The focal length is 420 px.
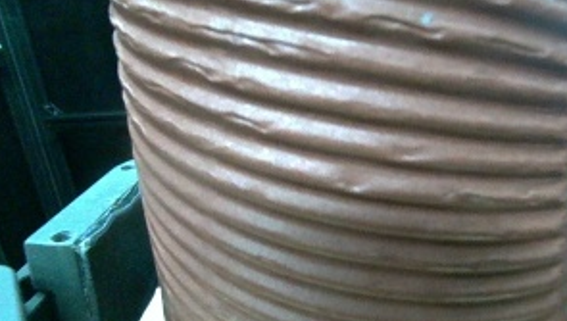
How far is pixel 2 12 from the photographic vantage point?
1.142 meters

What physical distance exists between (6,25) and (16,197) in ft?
1.600

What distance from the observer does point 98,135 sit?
1315mm

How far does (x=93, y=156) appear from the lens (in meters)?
1.346

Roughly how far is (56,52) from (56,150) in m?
0.296

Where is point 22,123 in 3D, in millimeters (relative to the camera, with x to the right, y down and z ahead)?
(-750, -106, 1262)

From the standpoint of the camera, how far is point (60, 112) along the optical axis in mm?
1304

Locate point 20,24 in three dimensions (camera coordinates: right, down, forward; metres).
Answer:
(-0.719, -0.376, 1.193)

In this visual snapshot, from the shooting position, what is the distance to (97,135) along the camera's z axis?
4.317 feet

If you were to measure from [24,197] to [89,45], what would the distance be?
501 millimetres

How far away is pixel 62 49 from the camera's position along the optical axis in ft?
4.028

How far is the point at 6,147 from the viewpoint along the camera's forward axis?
1262mm

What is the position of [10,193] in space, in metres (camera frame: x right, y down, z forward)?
(-0.789, 0.094, 1.278)

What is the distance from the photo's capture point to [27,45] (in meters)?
1.222

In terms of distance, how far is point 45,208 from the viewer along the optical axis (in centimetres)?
135.8
